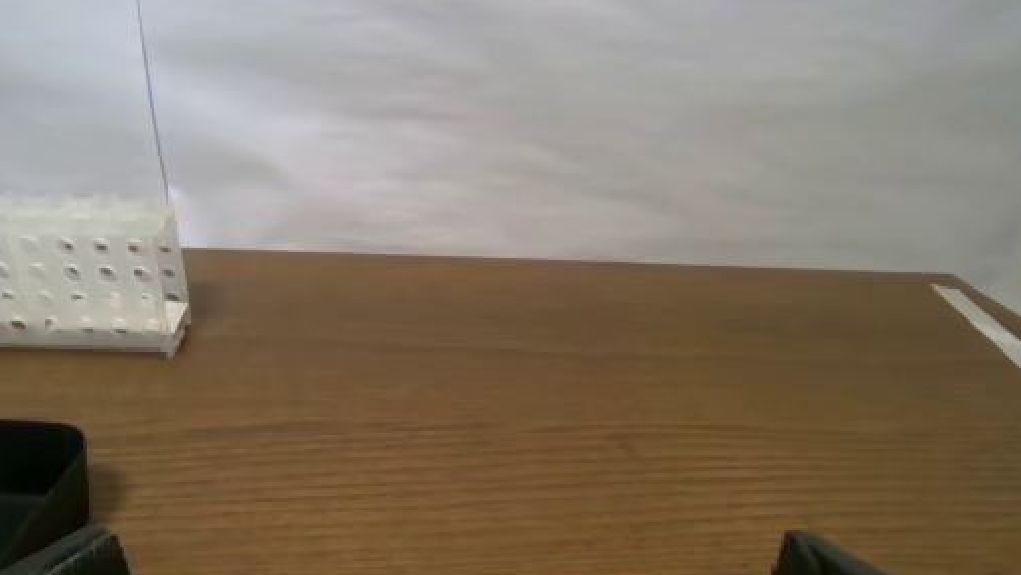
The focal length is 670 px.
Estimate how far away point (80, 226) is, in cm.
41.5
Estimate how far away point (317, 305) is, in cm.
53.3
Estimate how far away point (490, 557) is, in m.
0.32
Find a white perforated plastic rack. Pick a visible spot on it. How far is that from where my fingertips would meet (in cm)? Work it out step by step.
Where the fingertips would meet: at (449, 570), depth ~ 9.9 cm
White perforated plastic rack: at (7, 269), depth ~ 42.1 cm
Forward = object depth - fingertip depth = 42.1 - 9.9 = 32.2 cm
Right of the fingertips ~ -28.1 cm
Down from the fingertips ~ -9.2 cm
Total distance = sqrt(forward**2 + right**2 + down**2) = sqrt(32.2**2 + (-28.1)**2 + (-9.2)**2) = 43.7 cm
